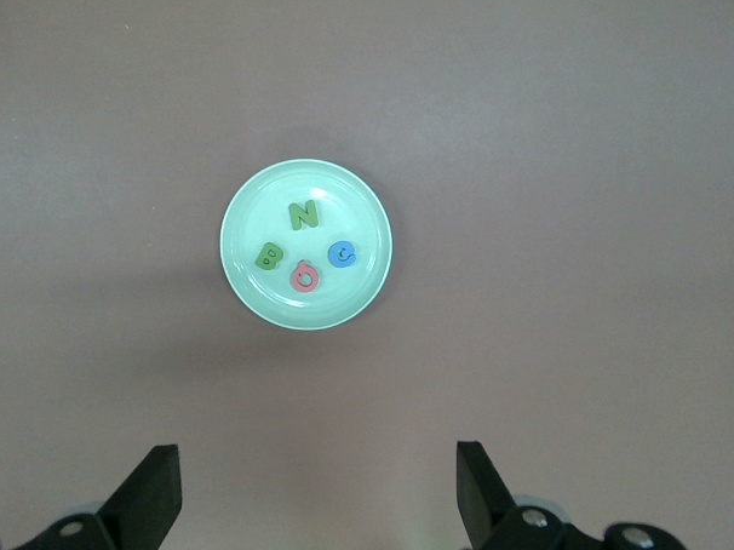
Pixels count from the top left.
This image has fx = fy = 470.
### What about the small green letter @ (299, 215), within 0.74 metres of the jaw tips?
Yes

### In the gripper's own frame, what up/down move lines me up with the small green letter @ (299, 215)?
0.091 metres up

